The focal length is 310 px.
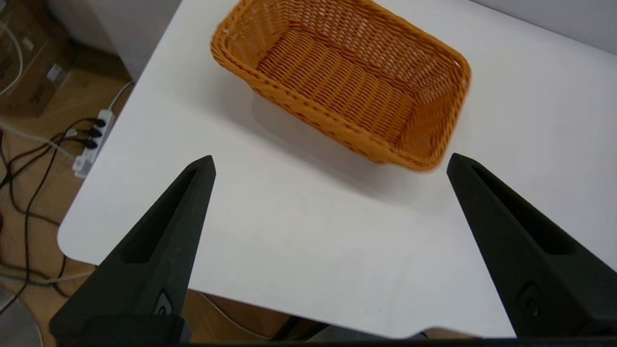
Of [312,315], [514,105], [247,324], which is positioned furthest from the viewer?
[247,324]

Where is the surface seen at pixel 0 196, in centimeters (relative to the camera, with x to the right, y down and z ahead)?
(-98.6, 5.8, 97.3)

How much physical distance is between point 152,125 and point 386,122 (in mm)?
313

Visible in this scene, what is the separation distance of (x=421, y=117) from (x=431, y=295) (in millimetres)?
238

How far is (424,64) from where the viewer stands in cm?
43.3

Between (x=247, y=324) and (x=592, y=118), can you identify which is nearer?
(x=592, y=118)

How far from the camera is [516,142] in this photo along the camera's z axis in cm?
50.5

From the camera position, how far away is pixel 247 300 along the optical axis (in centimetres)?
34.7

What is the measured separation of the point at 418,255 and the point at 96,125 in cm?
115.4

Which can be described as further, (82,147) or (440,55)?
(82,147)

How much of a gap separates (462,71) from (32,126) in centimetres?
132.6

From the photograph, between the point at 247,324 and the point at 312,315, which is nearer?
the point at 312,315

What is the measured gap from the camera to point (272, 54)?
44.4cm

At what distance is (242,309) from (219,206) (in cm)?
79.1

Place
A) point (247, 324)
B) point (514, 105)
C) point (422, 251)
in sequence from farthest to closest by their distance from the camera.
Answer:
point (247, 324)
point (514, 105)
point (422, 251)

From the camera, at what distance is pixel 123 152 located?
0.368 metres

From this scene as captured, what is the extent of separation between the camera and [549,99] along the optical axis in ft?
1.814

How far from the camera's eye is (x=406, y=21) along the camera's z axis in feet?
1.343

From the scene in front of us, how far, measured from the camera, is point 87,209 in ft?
1.119

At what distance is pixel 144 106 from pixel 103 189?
114 millimetres

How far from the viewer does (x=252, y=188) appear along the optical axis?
39.0cm

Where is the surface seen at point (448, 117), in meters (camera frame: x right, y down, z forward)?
(0.164, -0.074, 0.378)

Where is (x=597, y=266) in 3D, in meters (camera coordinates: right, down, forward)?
(0.068, 0.021, 0.074)
